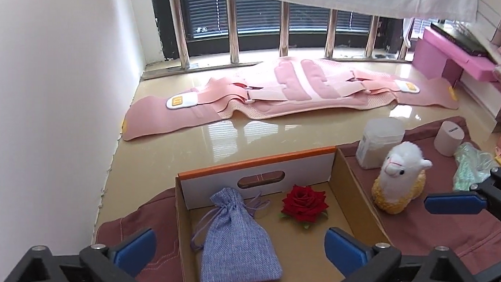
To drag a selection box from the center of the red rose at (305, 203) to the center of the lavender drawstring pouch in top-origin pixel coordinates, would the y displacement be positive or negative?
positive
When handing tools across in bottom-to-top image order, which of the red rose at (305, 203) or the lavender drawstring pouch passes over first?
the lavender drawstring pouch
